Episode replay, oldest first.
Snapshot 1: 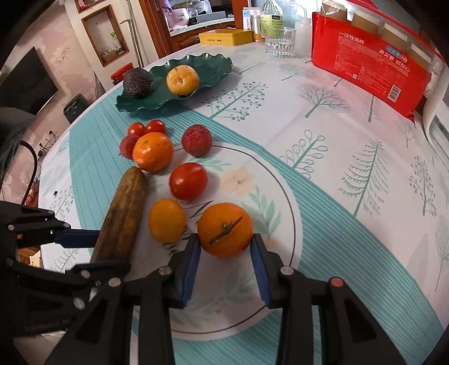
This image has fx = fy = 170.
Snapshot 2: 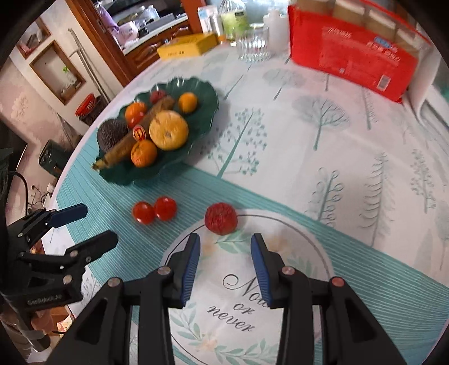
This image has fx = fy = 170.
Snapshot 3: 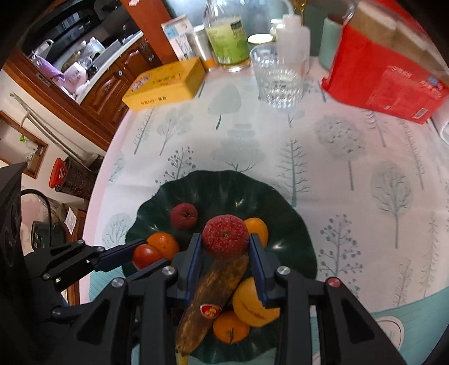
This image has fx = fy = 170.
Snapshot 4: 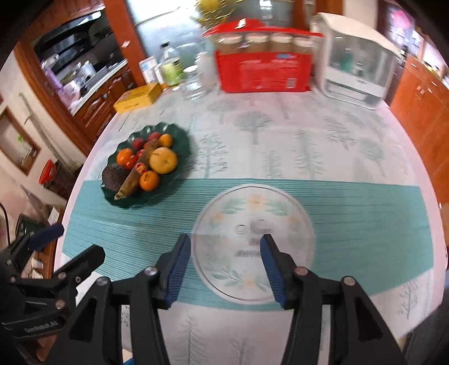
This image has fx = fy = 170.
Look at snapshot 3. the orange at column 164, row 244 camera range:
0.180 m
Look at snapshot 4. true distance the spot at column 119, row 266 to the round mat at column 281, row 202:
0.329 m
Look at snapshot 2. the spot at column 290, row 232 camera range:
0.168 m
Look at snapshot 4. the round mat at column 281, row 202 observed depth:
0.287 m
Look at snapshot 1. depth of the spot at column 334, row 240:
0.125 m
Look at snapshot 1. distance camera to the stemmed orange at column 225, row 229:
0.105 m
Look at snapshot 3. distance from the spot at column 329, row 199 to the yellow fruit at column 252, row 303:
0.148 m
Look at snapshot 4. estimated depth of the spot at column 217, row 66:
0.390 m
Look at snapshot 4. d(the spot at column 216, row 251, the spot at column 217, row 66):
0.473 m
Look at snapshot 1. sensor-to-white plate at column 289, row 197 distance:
0.150 m
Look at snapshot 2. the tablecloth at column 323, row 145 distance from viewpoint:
0.196 m
